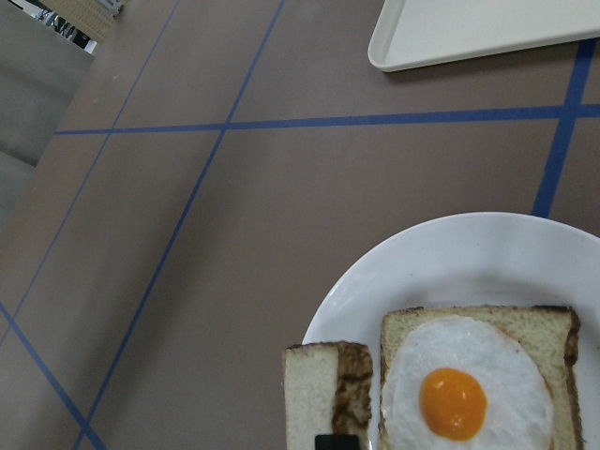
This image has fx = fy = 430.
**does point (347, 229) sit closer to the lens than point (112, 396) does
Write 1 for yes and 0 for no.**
1

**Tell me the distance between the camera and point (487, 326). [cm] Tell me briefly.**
Roughly 22.9 centimeters from the viewpoint.

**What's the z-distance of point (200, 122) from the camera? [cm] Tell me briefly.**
62.2 centimeters from the camera.

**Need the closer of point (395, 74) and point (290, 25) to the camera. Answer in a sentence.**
It looks like point (395, 74) is nearer.

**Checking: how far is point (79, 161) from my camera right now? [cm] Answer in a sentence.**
The camera is 91.5 centimeters from point (79, 161).

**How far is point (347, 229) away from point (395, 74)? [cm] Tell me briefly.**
About 15.5 centimeters.

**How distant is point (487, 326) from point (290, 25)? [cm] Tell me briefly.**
Just about 47.3 centimeters.

